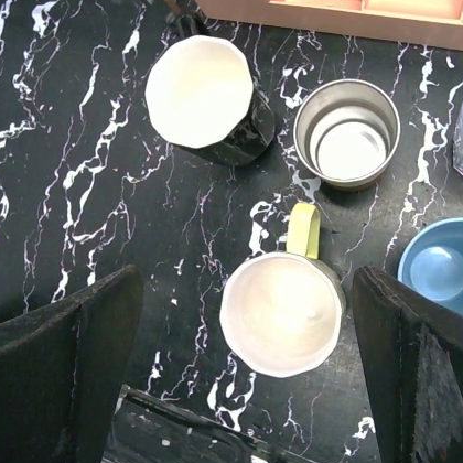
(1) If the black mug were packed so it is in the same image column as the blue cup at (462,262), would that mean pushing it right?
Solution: Yes
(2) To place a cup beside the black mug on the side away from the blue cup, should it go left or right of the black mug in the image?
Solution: Left
